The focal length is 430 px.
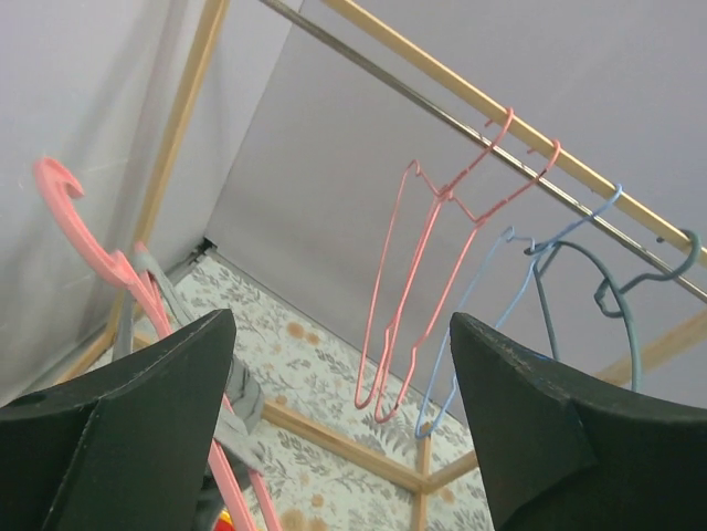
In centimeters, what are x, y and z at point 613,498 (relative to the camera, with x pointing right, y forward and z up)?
(3.9, 6.2, -3.3)

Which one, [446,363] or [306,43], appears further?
[446,363]

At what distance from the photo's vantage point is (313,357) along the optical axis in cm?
86.3

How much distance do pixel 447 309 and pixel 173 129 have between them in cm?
56.9

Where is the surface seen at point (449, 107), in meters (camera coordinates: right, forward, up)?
(0.158, 0.653, 0.245)

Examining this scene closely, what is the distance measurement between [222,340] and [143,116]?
1.380 feet

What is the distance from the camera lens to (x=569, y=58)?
22.62 inches

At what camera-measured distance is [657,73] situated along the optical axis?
554mm

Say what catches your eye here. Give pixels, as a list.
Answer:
- hanger (99, 256)

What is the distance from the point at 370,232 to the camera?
0.81 m

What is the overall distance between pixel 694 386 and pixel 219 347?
94.2cm

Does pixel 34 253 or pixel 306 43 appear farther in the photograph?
pixel 306 43

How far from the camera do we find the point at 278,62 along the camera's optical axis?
692mm

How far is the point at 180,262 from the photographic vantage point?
89.7 cm

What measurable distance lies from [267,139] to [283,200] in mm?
117

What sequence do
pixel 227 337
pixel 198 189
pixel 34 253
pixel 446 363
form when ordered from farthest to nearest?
pixel 446 363 → pixel 198 189 → pixel 34 253 → pixel 227 337

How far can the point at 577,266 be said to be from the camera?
72.4cm

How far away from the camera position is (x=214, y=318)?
0.445ft
